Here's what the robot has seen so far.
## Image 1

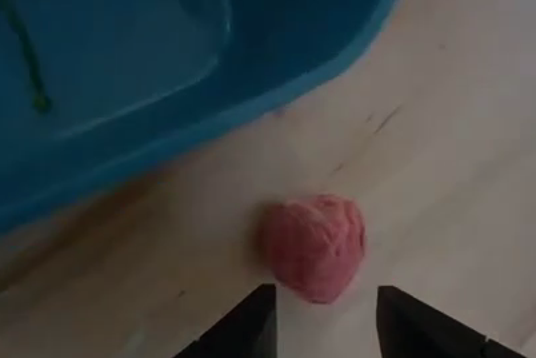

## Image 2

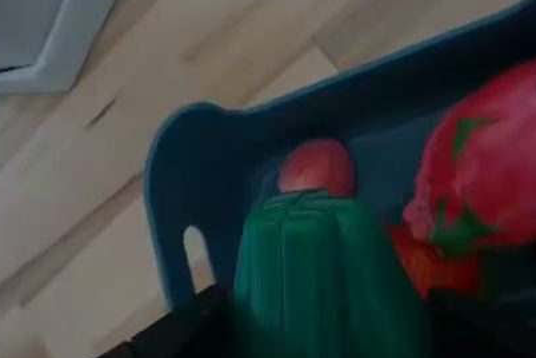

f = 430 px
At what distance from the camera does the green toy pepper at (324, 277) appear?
84 mm
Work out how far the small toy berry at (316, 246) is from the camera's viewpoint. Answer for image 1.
112 mm
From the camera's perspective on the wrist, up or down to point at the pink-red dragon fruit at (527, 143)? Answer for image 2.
Up
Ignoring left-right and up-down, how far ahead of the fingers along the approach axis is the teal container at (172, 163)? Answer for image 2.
45 mm
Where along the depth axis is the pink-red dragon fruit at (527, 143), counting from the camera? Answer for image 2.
113 mm
